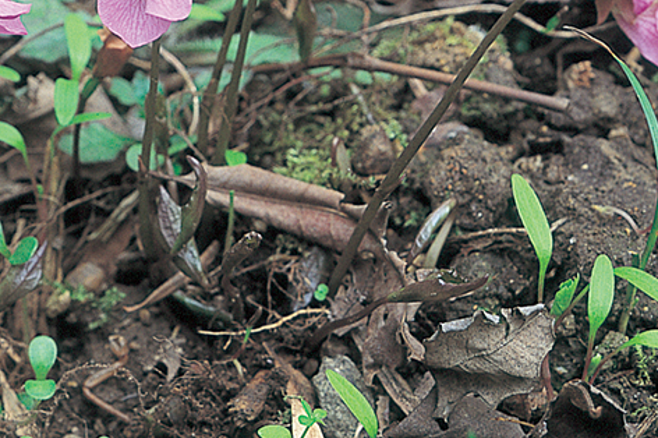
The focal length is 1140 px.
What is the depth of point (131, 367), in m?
0.201
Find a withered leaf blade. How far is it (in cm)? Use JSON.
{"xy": [490, 355], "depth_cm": 18.0}
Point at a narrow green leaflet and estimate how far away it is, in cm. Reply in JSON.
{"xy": [534, 225], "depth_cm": 18.2}
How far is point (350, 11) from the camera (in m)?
0.257
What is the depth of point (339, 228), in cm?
20.0
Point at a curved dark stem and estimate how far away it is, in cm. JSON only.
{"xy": [448, 101], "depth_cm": 17.2}
